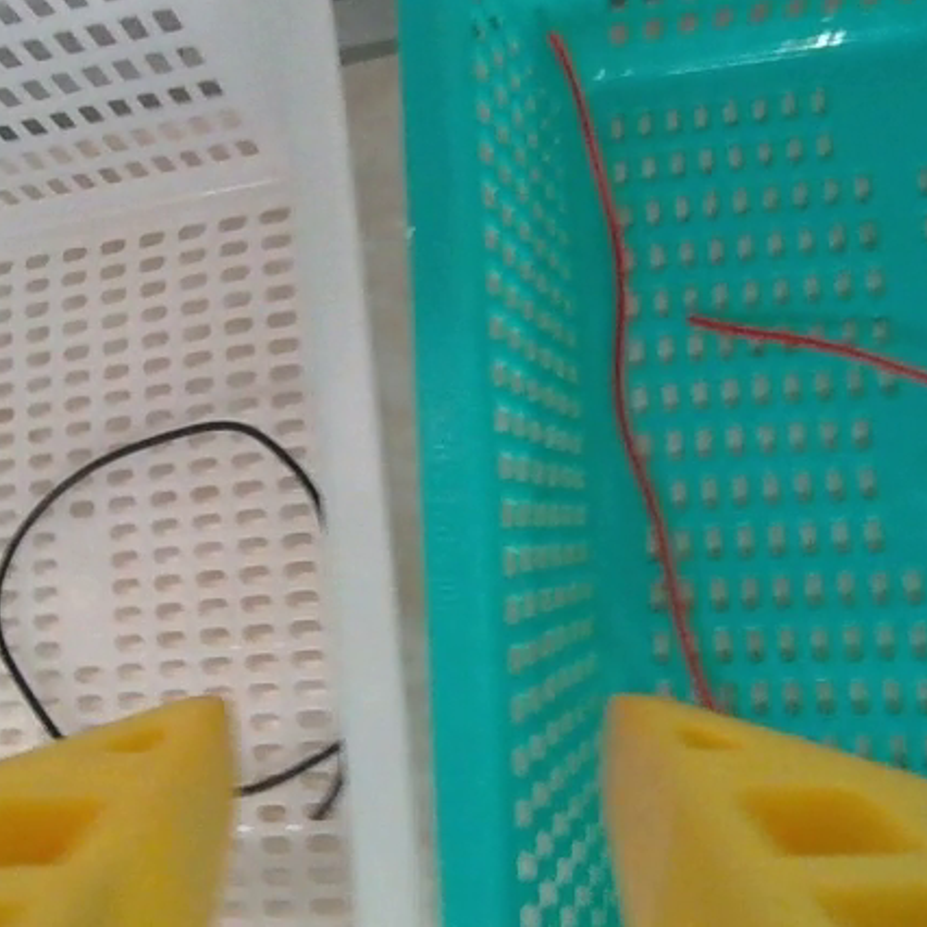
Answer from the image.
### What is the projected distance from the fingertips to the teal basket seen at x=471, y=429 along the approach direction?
Around 3.5 in

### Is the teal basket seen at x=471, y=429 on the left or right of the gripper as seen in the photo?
Right

